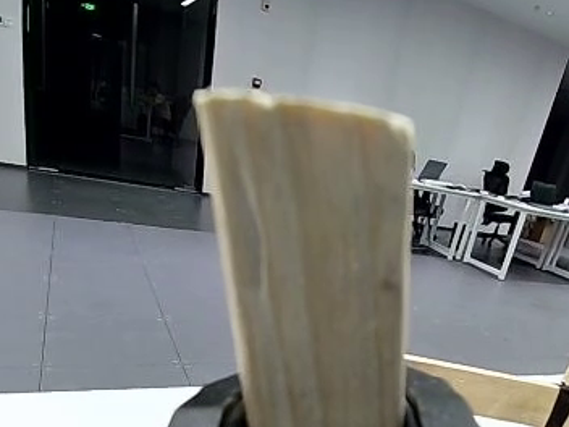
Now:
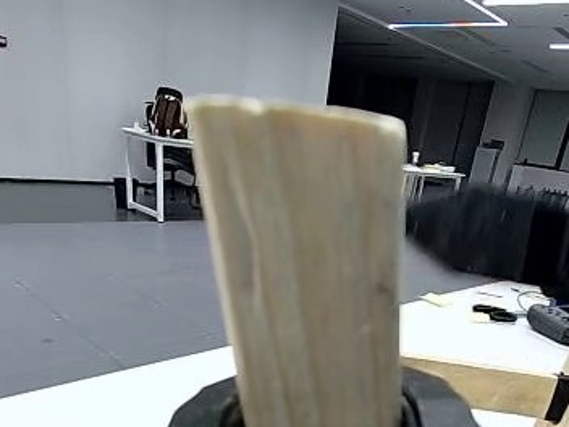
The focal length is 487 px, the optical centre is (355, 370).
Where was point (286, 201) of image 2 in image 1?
moved
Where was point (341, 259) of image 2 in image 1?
moved
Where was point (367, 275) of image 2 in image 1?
moved
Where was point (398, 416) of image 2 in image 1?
on the gripper
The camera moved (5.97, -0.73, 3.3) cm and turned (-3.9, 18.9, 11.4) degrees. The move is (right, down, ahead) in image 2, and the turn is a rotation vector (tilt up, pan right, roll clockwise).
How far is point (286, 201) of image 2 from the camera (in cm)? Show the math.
Match in image 1: it moved, so can't triangulate
Depth by eye: about 6.1 cm
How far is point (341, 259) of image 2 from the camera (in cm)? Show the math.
Match in image 1: it moved, so can't triangulate
Depth by eye: about 6.4 cm
